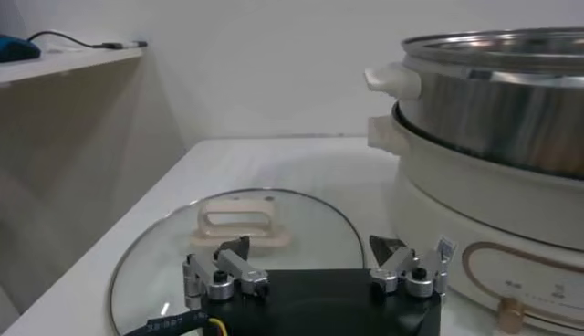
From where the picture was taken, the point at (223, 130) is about 69.8 cm away.
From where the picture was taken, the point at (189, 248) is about 36.6 cm away.
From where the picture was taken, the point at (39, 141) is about 74.8 cm away.
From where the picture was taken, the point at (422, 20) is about 56.3 cm away.
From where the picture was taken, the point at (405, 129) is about 28.1 cm away.
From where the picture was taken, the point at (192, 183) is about 51.8 cm away.
